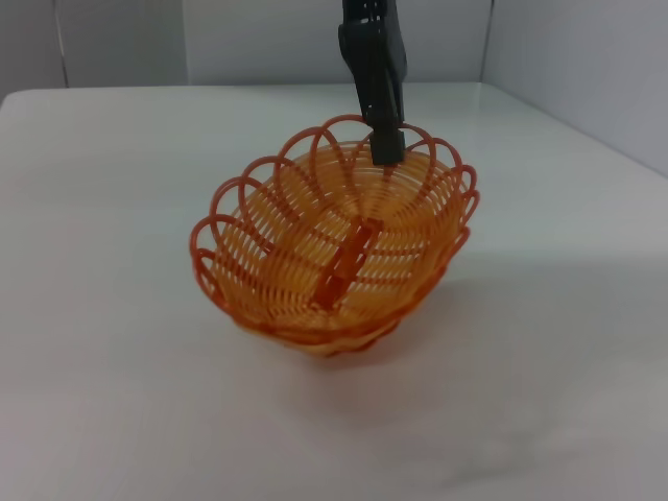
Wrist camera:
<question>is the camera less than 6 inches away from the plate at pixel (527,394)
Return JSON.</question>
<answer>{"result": null}</answer>
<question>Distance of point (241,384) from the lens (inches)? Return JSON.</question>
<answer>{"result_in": 12.1}</answer>
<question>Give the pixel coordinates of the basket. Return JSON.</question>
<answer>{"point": [334, 251]}</answer>
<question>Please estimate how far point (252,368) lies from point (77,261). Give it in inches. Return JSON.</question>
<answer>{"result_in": 6.2}</answer>
